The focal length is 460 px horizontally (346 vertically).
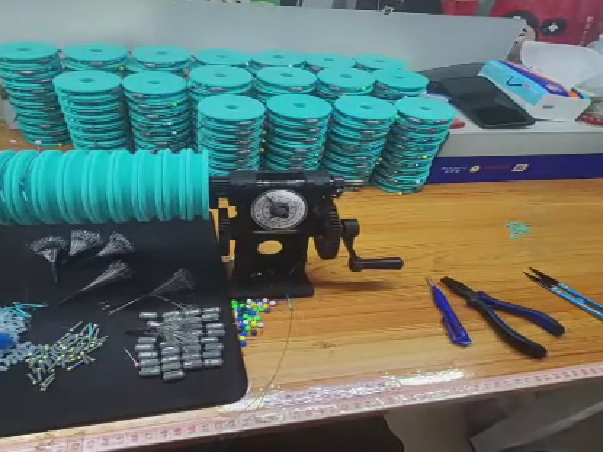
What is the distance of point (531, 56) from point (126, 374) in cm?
80.1

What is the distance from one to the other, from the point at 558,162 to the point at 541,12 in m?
0.63

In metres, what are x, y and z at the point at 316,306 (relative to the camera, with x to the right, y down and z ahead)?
(0.014, 0.106, 0.479)

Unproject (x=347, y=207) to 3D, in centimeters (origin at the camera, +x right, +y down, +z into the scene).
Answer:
(6.1, -3.5, 62.4)

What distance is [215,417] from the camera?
37.4 cm

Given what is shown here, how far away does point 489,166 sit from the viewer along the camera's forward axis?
70.8 cm

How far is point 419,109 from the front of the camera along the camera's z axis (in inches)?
22.78

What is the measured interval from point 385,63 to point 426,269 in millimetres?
416

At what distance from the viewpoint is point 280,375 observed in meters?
0.41

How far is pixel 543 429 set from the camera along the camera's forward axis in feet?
3.10

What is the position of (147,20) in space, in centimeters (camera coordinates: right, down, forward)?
(-27.8, -49.3, 76.3)

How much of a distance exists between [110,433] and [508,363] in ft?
1.14

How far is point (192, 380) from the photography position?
0.39m

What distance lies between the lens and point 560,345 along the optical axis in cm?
47.6

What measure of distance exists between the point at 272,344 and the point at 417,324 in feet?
0.49

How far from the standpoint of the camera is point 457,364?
446mm

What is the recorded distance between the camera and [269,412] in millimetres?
384
